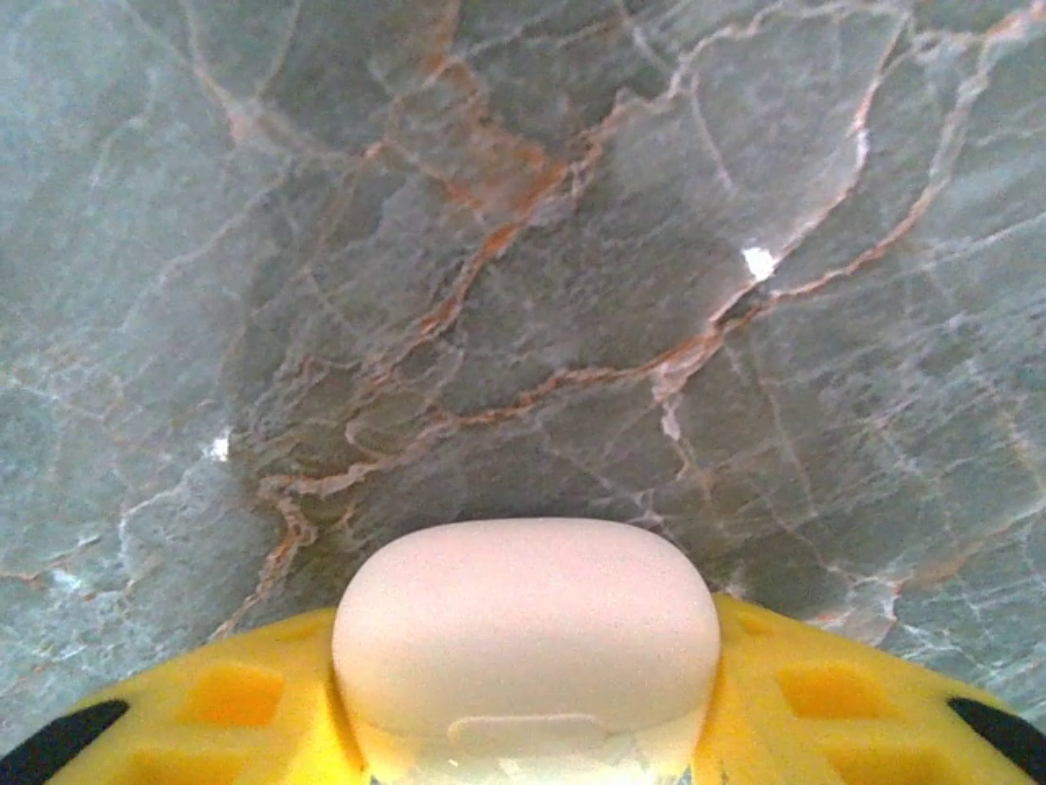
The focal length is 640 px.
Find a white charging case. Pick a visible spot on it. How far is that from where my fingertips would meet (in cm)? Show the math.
Where the fingertips would meet: at (532, 627), depth ≈ 9.3 cm
White charging case: at (525, 650), depth ≈ 7.0 cm
Ahead = object depth − fingertip depth = 7.0 − 9.3 = -2.3 cm
Right of the fingertips ≈ -0.1 cm
Down from the fingertips ≈ -0.6 cm
Straight-line distance = √(ahead² + right² + down²) = √((-2.3)² + (-0.1)² + (-0.6)²) = 2.4 cm
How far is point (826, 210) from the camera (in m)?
0.061
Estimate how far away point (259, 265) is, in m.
0.062
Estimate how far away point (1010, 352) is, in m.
0.070
